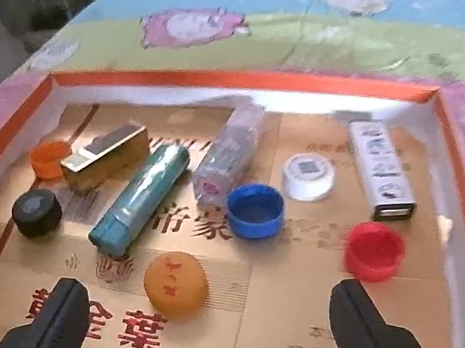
Sweeping your eyes across this photo in one direction, from which side, left or right, should you start so that the red cap seen at column 373, row 247 is seen before the blue cap seen at column 253, row 206?

Right

If the red cap seen at column 373, row 247 were turned to face away from the blue cap seen at column 253, row 206, which way would it face in the image, right or left?

Right

If the white cap seen at column 308, row 174 were pushed to the right in the image, would it end up nearer the photo's centre?

No

Rotating the image by a full turn, which half holds the white cap seen at column 308, row 174, right or left?

Right

